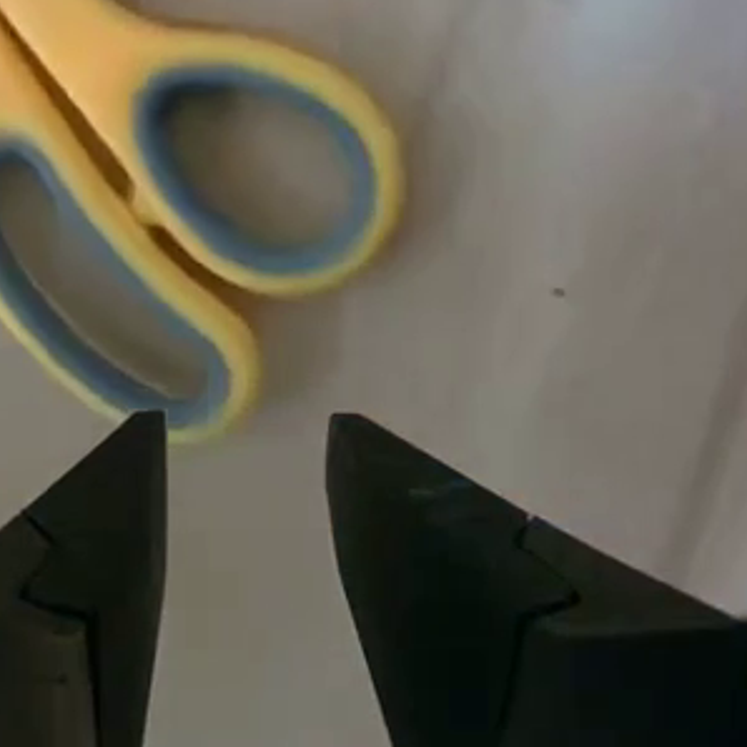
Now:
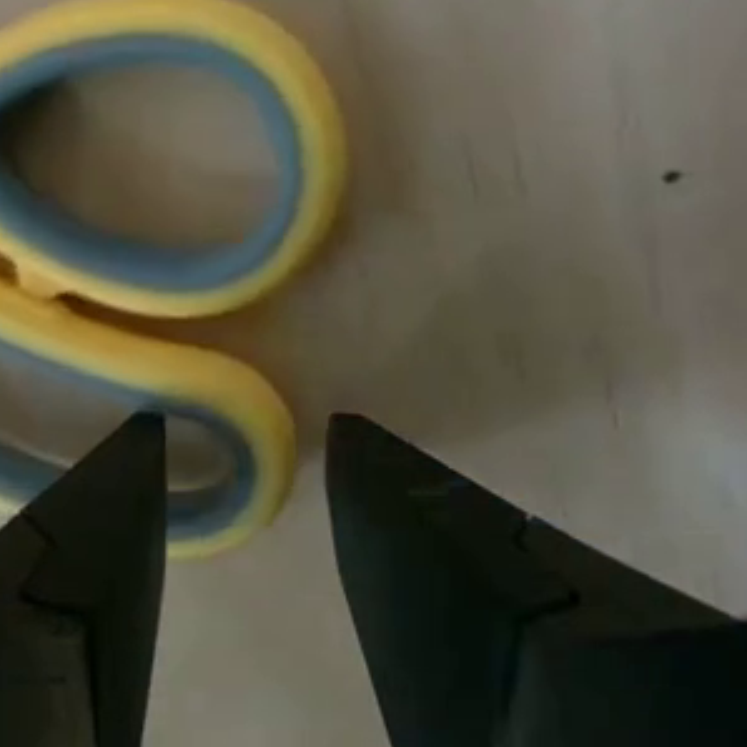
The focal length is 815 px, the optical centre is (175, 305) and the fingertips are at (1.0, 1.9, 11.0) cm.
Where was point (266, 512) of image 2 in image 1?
[225, 426]
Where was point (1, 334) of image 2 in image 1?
[101, 229]
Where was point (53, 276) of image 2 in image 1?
[158, 212]
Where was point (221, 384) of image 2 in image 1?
[229, 337]
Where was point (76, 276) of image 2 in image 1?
[174, 220]
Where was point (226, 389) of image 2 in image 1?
[231, 341]
